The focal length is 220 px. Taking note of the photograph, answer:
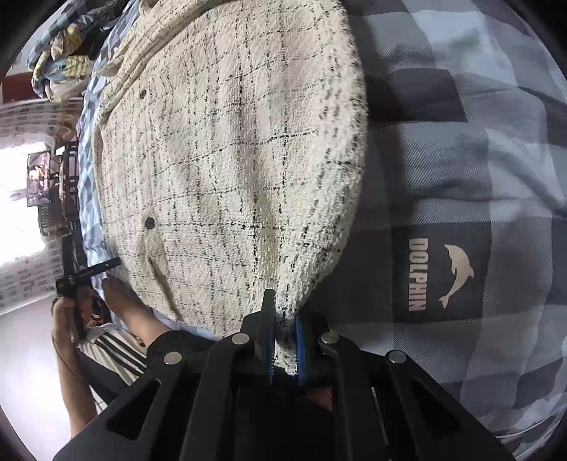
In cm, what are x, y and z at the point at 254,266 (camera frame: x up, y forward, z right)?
(-1.8, 16.0, -2.1)

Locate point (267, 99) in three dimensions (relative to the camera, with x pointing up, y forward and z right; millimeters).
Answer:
(90, 117, -10)

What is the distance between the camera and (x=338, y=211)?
9.2cm

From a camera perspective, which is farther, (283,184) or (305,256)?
(283,184)

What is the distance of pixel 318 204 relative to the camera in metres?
0.095

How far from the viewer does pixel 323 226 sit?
3.73 inches

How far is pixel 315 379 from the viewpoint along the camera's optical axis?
6.5cm

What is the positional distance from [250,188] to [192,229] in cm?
7.6

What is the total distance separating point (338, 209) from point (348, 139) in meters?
0.032

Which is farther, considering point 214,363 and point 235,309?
point 235,309

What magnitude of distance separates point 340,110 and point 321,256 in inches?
2.70

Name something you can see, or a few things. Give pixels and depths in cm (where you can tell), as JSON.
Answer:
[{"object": "blue-grey checked bedsheet", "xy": [461, 160]}, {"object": "cream tweed garment", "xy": [230, 149], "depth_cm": 14.0}]

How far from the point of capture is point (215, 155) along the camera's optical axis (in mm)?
148

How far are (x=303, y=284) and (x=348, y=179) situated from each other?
0.052m

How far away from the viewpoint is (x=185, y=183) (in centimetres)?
17.2

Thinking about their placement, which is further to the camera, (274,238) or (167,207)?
(167,207)

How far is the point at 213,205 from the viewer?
162 mm

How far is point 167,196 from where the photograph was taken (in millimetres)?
191
